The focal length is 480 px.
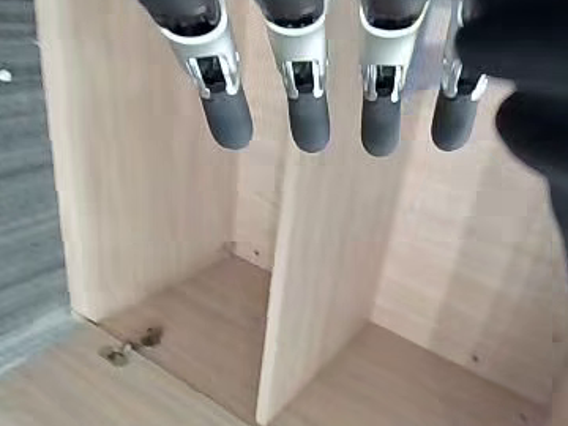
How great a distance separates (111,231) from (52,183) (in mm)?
113

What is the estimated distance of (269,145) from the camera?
101.1 centimetres

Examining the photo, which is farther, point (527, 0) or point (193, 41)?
point (193, 41)

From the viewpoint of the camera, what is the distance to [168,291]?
1.007 metres

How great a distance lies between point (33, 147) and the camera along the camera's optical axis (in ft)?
2.650

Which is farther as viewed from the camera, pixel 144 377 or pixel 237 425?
pixel 144 377

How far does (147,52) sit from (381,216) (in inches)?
17.86

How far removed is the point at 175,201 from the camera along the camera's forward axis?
0.969 metres

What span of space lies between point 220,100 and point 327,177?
458 millimetres

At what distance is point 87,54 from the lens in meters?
0.754

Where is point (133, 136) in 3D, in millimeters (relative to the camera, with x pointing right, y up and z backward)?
(-240, 125, -850)

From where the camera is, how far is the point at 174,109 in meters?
0.889

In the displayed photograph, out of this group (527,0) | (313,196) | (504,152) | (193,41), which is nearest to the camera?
(527,0)

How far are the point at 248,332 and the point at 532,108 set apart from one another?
2.875 feet

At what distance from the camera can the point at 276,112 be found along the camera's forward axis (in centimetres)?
97.2

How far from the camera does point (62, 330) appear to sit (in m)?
0.923

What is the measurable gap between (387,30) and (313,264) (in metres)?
0.544

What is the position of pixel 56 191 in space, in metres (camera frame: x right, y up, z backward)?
(-0.360, 0.033, -0.857)

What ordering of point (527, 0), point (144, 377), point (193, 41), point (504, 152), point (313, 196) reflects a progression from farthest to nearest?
point (144, 377) → point (504, 152) → point (313, 196) → point (193, 41) → point (527, 0)

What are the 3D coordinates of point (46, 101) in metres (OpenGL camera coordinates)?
(-0.345, 0.164, -0.797)

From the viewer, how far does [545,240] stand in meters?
0.716

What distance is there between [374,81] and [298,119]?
1.30 inches

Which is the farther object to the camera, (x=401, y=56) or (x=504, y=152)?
(x=504, y=152)
